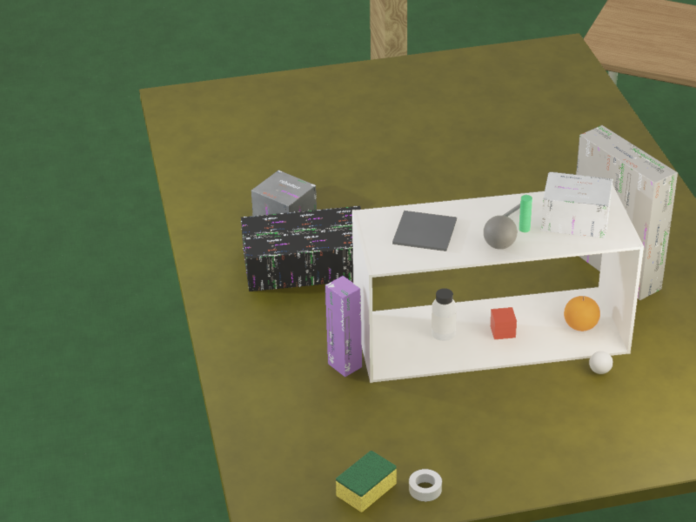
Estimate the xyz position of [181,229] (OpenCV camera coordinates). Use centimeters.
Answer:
(-32.8, -6.3, 296.8)

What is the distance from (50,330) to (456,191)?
143.4cm

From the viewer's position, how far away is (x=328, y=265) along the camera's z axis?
279.5cm

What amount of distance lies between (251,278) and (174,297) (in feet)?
4.455

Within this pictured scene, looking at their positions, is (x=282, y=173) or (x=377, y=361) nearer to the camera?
(x=377, y=361)

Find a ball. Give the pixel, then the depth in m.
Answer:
[600,362], 2.582 m

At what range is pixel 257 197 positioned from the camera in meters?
2.949

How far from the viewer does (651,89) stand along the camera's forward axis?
4932 millimetres

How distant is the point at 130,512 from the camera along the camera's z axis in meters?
3.486

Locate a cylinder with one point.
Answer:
(525, 213)

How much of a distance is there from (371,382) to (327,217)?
0.395 metres

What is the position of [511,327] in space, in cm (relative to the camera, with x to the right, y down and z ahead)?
(28.8, 11.8, 266.4)

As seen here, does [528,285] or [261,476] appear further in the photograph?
[528,285]

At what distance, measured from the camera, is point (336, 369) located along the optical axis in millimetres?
2626

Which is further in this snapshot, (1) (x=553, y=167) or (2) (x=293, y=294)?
(1) (x=553, y=167)

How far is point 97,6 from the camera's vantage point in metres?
5.458

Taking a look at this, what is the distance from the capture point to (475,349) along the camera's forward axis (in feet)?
8.720

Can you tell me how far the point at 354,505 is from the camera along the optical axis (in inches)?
93.05

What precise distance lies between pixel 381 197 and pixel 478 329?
0.456m
